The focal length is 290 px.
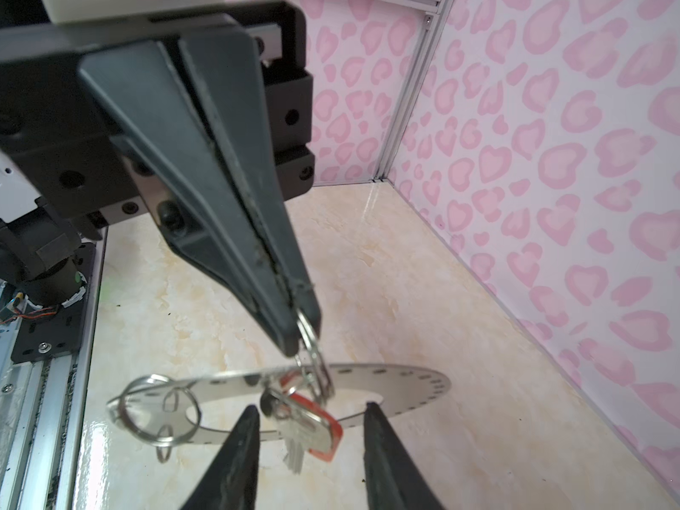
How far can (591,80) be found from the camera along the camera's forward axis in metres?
0.49

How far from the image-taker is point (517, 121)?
0.58 meters

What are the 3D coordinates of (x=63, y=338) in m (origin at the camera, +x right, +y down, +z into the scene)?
(-0.373, 0.105, 0.347)

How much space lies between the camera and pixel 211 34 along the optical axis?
0.246ft

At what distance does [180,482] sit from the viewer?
0.972 feet

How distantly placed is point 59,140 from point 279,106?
0.235ft

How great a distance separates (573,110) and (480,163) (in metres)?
0.17

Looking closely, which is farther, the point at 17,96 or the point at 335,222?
the point at 335,222

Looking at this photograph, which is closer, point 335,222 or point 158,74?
point 158,74

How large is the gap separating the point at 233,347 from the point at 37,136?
38.8cm

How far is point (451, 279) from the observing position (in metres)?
0.64

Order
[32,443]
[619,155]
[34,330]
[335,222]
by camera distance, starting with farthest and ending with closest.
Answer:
[335,222] → [619,155] → [34,330] → [32,443]

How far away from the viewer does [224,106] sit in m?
0.07

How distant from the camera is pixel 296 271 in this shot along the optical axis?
0.06 metres

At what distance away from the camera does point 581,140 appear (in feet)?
1.66

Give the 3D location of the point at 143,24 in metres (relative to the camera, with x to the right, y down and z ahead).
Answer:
(-0.057, -0.062, 0.077)

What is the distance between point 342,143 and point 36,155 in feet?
2.63
